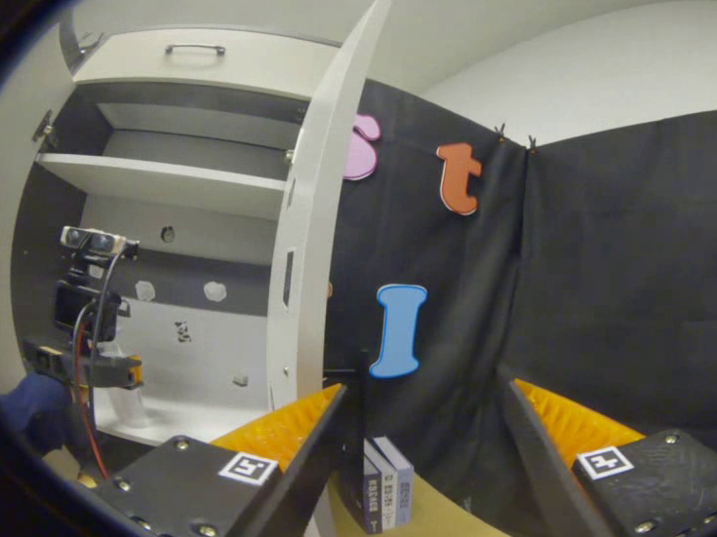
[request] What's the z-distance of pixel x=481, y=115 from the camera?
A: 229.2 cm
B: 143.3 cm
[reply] B
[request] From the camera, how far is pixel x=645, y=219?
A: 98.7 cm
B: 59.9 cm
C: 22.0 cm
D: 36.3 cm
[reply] B
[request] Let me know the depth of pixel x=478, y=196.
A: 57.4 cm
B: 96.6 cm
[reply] B
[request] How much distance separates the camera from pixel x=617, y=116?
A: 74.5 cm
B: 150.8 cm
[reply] A
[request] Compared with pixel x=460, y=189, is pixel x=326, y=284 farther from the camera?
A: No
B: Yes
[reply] A
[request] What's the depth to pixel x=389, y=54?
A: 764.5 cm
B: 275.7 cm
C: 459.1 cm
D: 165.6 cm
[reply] D
